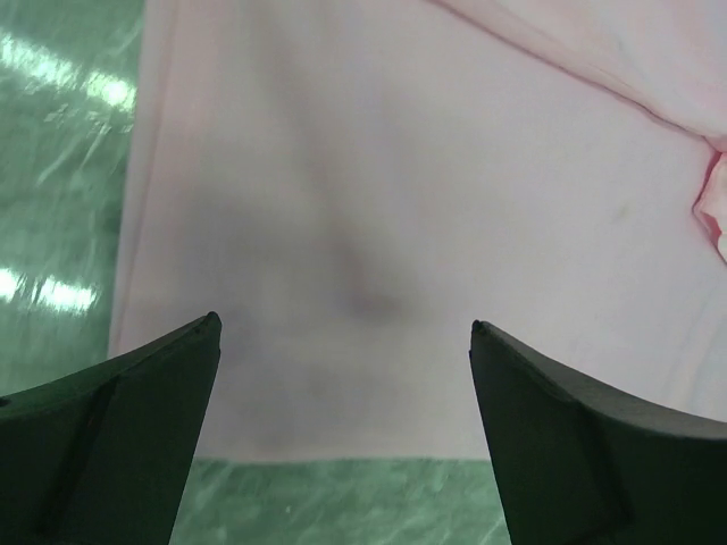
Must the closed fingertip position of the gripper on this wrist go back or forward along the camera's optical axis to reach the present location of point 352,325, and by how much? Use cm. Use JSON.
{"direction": "forward", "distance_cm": 7.9}

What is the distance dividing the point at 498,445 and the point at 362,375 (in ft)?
0.410

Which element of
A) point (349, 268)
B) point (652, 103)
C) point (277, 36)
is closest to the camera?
point (277, 36)

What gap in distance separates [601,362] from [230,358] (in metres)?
0.261

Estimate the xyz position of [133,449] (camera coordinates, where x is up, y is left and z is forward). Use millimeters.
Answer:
(-37, 48, 93)

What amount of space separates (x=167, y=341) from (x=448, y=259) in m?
0.162

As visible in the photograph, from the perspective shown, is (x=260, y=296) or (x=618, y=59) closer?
(x=260, y=296)

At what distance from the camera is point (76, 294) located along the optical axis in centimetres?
17.5

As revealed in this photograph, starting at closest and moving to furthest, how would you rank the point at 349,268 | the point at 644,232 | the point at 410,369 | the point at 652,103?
the point at 349,268, the point at 410,369, the point at 652,103, the point at 644,232

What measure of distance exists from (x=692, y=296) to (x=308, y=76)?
0.341 m

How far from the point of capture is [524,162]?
0.251 metres

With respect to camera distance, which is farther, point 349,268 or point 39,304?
point 349,268

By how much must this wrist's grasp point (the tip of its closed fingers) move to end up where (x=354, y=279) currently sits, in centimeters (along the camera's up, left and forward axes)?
(1.5, -0.2, 7.4)

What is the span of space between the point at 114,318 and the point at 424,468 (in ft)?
0.635

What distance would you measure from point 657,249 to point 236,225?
294 millimetres

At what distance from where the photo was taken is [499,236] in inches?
10.03

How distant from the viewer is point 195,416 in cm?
12.8

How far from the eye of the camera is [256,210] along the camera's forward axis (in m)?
0.196

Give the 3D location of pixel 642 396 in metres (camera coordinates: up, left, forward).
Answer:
(-0.096, -0.223, 0.349)

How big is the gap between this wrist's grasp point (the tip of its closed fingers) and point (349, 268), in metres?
0.074

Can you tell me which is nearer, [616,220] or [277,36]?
[277,36]

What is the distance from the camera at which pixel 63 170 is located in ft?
0.539

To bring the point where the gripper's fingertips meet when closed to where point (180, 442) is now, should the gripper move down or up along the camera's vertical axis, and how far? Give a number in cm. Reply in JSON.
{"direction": "down", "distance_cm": 2.7}

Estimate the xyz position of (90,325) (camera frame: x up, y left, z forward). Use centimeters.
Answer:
(-2.0, 11.0, 17.9)

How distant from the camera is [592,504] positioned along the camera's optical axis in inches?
2.73

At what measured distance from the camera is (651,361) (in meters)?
0.344

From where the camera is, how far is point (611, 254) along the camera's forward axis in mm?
298
